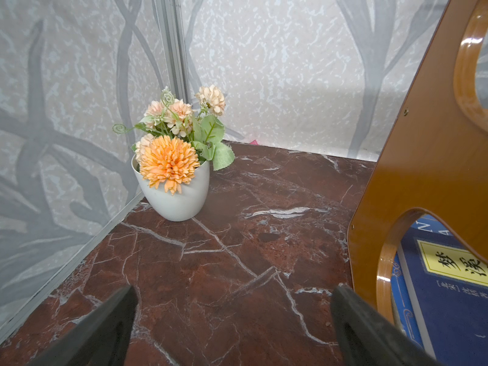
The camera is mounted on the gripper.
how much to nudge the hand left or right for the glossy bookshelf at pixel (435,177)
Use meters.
Right: 0.121 meters.
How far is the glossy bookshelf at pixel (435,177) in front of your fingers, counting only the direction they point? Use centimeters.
Approx. 4.8 centimeters.
